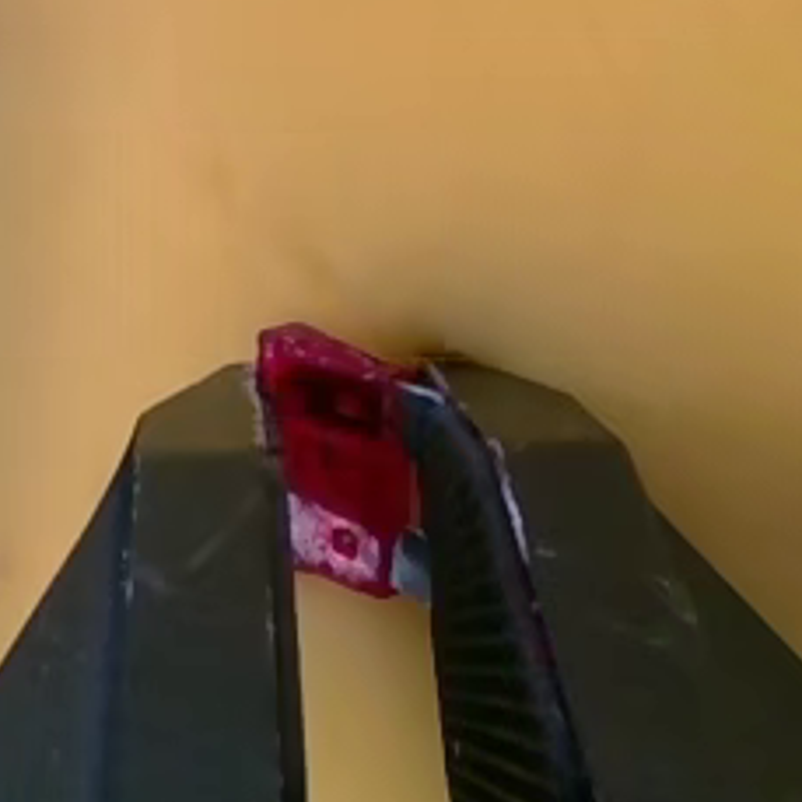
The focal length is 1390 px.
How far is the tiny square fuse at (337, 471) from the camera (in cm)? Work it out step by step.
Physical span ≈ 1.8 cm
Opposite edges: (333, 336), (341, 581)
Span in the image = √((341 - 333)² + (581 - 336)²) = 245 px
Depth = focal length · physical span / span in the image = 1390 · 1.8 / 245 = 10.2 cm
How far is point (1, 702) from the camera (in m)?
0.067
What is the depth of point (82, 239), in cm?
11.6
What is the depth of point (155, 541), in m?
0.073
